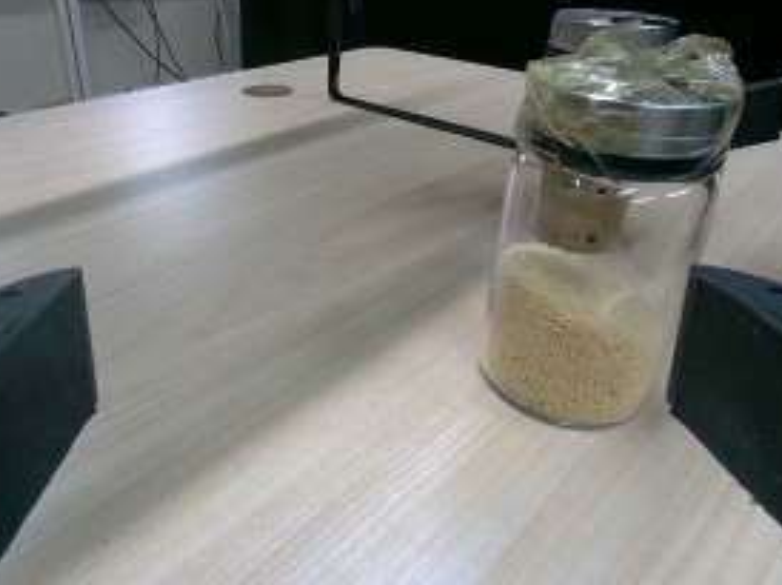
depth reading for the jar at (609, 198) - 0.165 m
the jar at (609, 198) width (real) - 0.054 m
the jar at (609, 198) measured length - 0.112 m
